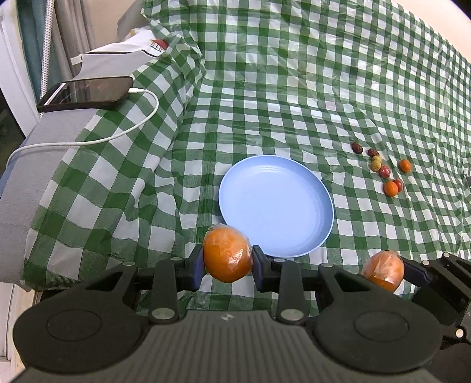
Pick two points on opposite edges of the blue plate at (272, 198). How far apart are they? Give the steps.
Real size ≈ 20.0 cm
Opposite edges: (232, 166), (322, 243)
Size in pixels = sqrt((322 - 232)^2 + (243 - 166)^2) = 118 px
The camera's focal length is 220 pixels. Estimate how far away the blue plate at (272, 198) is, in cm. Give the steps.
Depth = focal length * real size / size in pixels = 220 * 20.0 / 118 = 37.3 cm
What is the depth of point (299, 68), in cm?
54.5
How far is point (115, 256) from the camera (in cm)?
19.1
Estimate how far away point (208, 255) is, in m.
0.127
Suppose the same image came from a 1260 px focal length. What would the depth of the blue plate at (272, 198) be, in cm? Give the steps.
Depth = focal length * real size / size in pixels = 1260 * 20.0 / 118 = 213.6 cm
